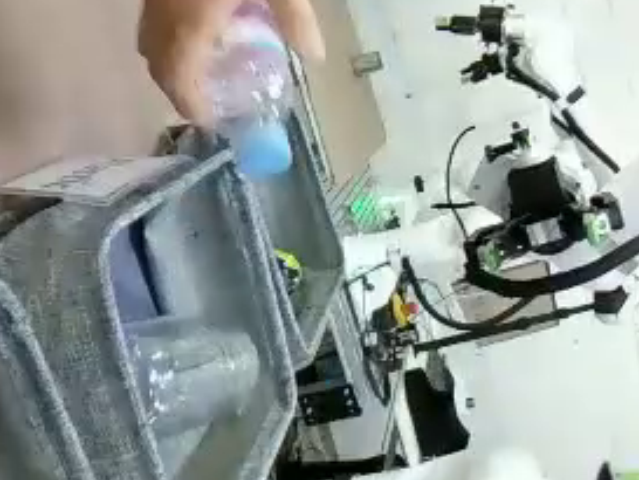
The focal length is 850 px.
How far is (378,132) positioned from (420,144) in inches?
22.13

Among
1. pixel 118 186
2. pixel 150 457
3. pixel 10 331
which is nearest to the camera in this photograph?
pixel 10 331

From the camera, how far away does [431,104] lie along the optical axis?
335.4 centimetres

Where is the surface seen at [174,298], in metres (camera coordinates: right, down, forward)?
(-0.115, 0.046, 0.667)

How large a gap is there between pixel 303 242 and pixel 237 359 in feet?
1.153

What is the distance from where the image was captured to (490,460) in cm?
94.3

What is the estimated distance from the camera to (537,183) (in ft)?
2.692

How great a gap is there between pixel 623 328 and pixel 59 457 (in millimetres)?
3323

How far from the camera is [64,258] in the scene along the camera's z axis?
40.1cm

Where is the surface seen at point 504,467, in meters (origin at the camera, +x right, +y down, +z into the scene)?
(0.214, 0.254, 0.928)

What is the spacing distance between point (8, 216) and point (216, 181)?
19.4 centimetres

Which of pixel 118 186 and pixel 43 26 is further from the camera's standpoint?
pixel 43 26

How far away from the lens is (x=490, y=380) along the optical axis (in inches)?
138.01

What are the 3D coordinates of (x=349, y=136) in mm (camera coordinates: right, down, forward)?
(91, -298, 2454)

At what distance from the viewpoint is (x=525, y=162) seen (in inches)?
32.61

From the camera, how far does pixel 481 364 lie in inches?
137.40

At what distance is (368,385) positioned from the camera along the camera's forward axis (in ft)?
6.821

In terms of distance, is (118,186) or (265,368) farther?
(265,368)

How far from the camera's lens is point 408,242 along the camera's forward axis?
208.2cm

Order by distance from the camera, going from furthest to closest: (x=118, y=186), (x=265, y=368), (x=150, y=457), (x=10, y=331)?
(x=265, y=368)
(x=118, y=186)
(x=150, y=457)
(x=10, y=331)

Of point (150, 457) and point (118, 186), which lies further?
point (118, 186)

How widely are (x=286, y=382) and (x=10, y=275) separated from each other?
0.320 m

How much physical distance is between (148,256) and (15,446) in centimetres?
29.9
